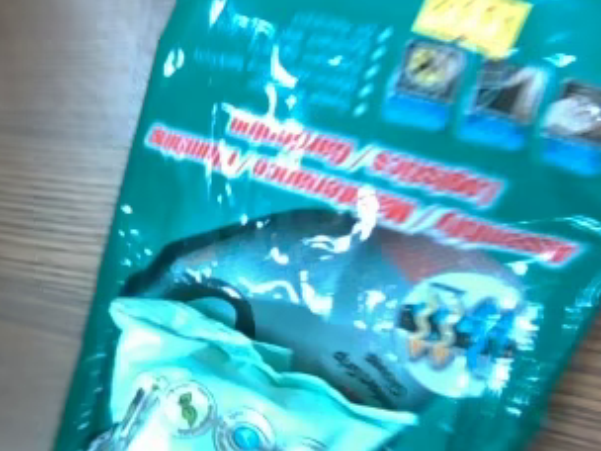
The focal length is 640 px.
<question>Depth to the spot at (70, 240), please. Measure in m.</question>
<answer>0.217 metres</answer>
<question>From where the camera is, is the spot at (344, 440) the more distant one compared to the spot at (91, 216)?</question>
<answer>no</answer>
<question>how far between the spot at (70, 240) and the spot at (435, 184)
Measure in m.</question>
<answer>0.127 metres</answer>
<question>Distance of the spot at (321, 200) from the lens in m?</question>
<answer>0.168 metres</answer>
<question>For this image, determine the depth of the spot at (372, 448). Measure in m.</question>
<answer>0.151 metres</answer>
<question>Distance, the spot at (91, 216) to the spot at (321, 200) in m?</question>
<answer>0.090 metres</answer>
